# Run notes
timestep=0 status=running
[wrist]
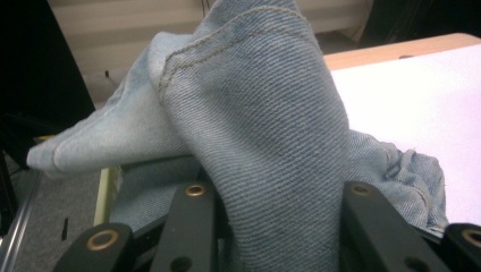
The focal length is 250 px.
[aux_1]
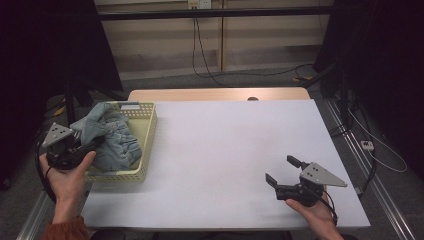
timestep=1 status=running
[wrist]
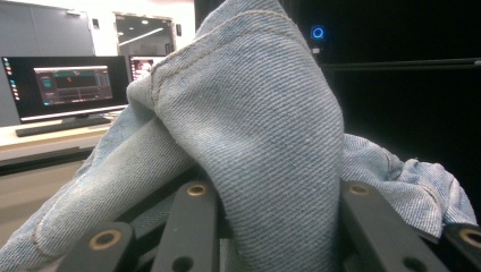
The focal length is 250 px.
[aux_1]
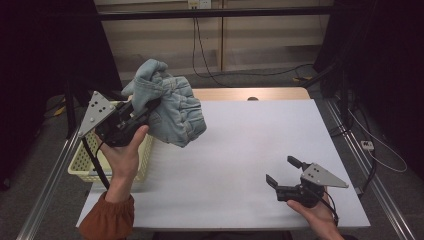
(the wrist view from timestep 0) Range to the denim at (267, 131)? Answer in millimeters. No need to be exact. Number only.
65
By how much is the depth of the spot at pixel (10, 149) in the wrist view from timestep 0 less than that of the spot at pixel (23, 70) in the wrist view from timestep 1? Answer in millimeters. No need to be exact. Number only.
234
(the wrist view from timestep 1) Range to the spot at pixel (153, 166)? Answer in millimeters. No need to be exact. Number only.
92
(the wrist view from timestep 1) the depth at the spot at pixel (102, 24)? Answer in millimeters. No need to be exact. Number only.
3685
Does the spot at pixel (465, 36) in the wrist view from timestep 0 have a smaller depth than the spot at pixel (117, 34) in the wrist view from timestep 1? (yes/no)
Yes.
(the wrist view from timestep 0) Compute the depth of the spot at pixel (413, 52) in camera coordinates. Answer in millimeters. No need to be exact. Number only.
570
